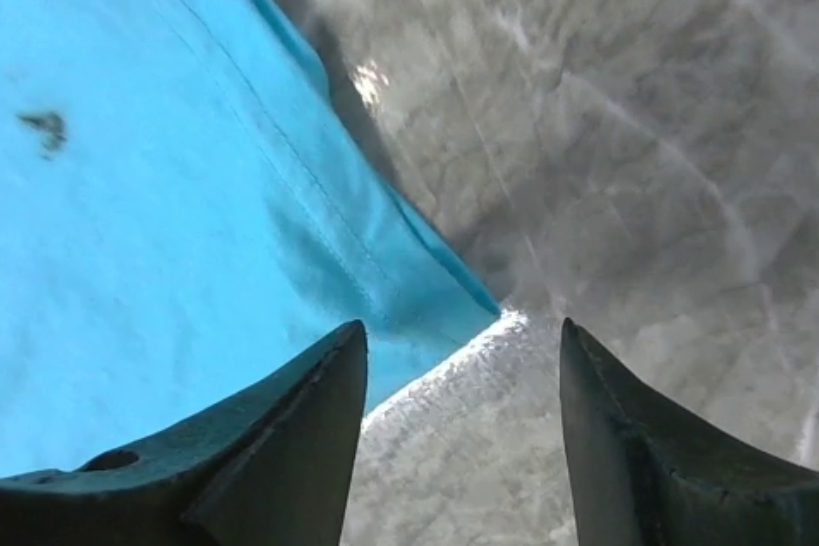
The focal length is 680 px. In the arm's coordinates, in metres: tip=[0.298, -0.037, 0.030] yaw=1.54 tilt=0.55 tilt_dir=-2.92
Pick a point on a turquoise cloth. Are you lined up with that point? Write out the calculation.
Turquoise cloth: at (155, 212)
Going straight down, the gripper lands at: (476, 300)
Error right in the picture: about -0.084 m
Error up in the picture: about 0.020 m
Picture right, in the arm's axes = (cos(yaw), sin(yaw)) = (cos(1.54), sin(1.54)) = (0.031, 1.000)
Picture up, in the arm's axes = (-sin(yaw), cos(yaw)) = (-1.000, 0.031)
Move = error right * picture right + error up * picture up = -0.084 * (0.031, 1.000) + 0.020 * (-1.000, 0.031) = (-0.023, -0.083) m
Goal = tip + move = (0.298, -0.037) + (-0.023, -0.083) = (0.275, -0.120) m
Length of the move = sqrt((-0.023)^2 + (-0.083)^2) = 0.086 m
Lined up (within 0.02 m)? 0.086 >= 0.02, so no
